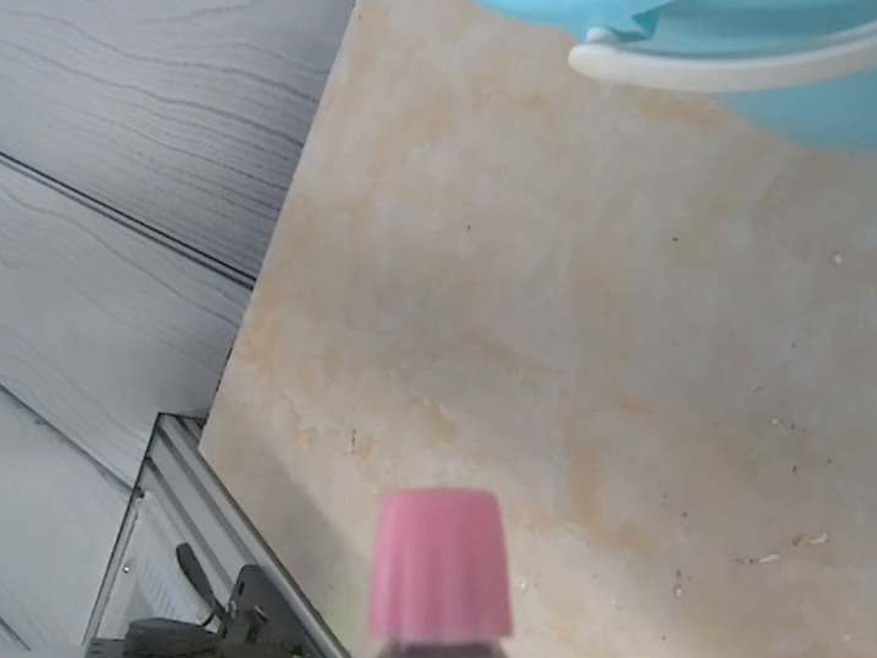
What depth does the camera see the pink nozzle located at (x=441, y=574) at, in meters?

It's 0.087 meters away.

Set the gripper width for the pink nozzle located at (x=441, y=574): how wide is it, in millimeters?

Approximately 14 millimeters.

